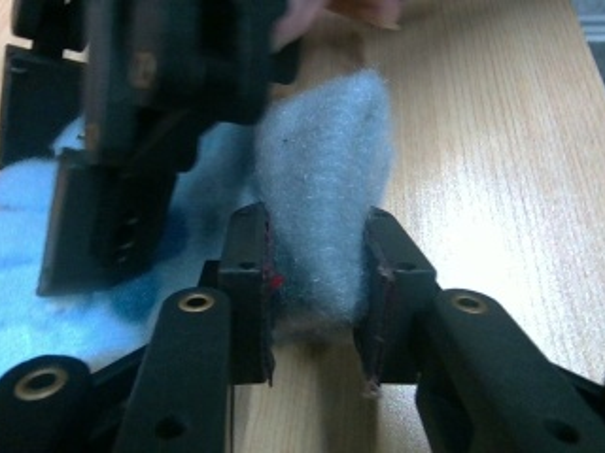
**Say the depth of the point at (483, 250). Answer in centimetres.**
11.8 cm

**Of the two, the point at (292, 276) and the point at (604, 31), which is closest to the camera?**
the point at (292, 276)

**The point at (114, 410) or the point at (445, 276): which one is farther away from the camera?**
the point at (445, 276)

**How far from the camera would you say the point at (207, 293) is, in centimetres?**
7.0 cm

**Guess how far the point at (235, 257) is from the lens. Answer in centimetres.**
7.6 cm

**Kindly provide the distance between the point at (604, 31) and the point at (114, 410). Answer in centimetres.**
120.2 cm

